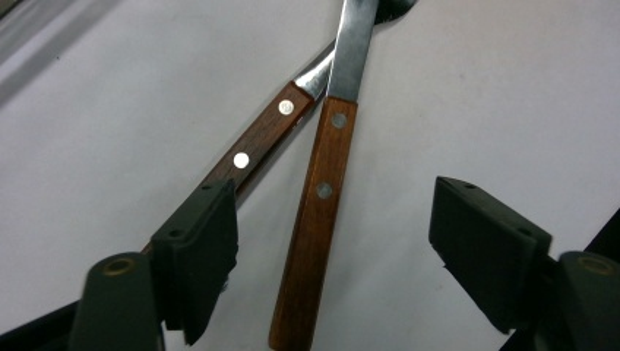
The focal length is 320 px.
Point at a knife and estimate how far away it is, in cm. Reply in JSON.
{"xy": [296, 312], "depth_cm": 11.7}
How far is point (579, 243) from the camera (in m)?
0.135
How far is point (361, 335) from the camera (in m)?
0.127
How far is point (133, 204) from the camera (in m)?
0.127
